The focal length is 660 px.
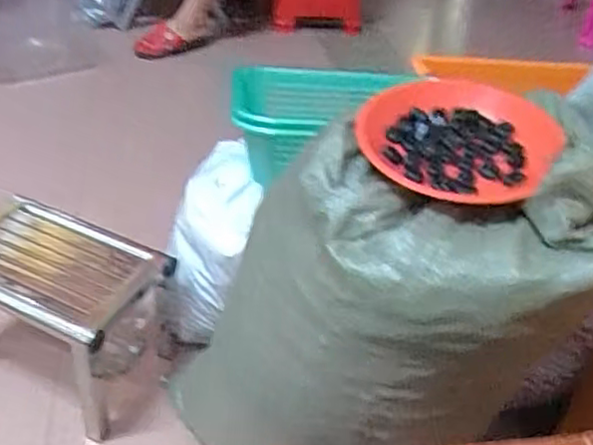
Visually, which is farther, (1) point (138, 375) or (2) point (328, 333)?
(1) point (138, 375)

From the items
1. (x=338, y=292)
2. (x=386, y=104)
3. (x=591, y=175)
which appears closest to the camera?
(x=591, y=175)

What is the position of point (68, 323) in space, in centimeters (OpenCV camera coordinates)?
(-28.9, 12.8, 83.1)

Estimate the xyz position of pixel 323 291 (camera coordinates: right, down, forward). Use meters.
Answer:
(0.025, 0.063, 0.603)

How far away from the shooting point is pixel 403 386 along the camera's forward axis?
59.8 cm

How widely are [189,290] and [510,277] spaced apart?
565 mm

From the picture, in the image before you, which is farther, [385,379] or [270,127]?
[270,127]

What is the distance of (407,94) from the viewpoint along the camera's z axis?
0.66m

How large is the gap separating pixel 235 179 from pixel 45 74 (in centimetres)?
101.8

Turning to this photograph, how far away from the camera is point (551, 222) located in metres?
0.56

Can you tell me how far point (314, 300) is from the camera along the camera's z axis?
2.025 ft

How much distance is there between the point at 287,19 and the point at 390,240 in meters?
2.02

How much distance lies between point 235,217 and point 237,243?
0.05m

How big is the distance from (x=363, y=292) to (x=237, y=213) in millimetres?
429

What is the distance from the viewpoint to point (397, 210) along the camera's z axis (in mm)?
582

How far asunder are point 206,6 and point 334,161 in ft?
5.41

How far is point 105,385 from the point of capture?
100.0 centimetres

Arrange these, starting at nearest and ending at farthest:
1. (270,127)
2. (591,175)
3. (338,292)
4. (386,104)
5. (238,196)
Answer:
(591,175), (338,292), (386,104), (270,127), (238,196)

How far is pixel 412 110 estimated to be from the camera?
0.66 metres

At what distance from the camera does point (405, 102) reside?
662 millimetres

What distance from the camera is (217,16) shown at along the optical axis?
6.920ft

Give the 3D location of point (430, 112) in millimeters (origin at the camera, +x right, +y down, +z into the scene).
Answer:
(134, -111, 664)
